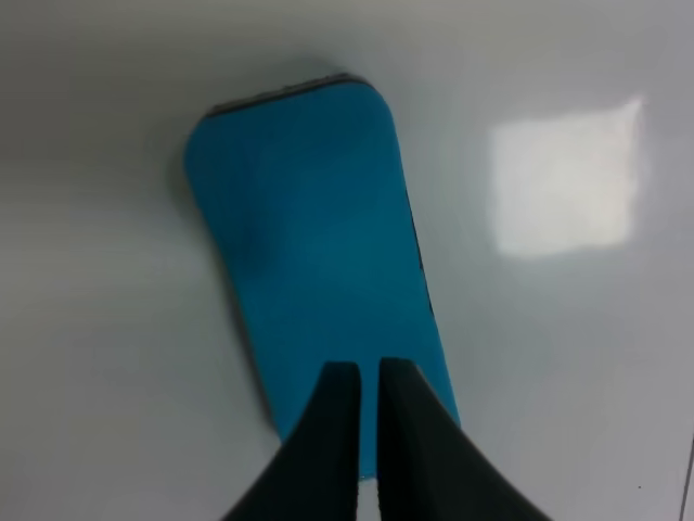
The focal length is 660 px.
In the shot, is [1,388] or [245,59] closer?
[245,59]

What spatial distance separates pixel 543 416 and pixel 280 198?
10.3cm

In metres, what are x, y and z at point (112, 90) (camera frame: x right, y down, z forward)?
(-0.055, -0.040, 0.155)

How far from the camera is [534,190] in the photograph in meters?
0.17

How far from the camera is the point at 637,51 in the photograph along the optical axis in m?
0.16

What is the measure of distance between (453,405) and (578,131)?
8.2 centimetres

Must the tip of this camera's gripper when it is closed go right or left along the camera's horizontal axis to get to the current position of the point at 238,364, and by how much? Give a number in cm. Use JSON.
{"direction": "left", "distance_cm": 3.3}

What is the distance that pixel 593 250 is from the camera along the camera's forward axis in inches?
7.14

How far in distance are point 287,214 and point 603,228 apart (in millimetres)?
86

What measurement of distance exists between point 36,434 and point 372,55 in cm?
13.5

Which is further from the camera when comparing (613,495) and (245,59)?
(245,59)

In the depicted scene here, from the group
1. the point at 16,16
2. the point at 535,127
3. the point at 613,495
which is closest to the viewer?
the point at 613,495

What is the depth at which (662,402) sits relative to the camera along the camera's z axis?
7.91 inches

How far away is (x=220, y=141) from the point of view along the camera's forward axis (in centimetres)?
15.4

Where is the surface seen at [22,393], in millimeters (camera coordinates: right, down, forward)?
(-87, 35, 177)

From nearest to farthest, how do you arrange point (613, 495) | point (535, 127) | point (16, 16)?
point (613, 495)
point (16, 16)
point (535, 127)

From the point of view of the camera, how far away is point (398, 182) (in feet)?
0.53

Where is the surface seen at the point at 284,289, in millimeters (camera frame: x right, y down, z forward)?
(-17, 7, 170)

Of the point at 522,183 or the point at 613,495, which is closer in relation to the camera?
the point at 613,495

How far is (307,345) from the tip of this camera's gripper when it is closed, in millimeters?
59

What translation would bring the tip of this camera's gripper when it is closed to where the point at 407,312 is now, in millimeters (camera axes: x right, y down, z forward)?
(13, -16, 56)

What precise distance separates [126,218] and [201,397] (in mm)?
54

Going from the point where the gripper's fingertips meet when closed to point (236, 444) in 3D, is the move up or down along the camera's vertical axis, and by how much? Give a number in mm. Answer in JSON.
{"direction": "down", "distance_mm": 22}

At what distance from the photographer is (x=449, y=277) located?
179 millimetres

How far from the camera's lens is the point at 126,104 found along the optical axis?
157 millimetres

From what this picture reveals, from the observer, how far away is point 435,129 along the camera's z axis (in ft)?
0.54
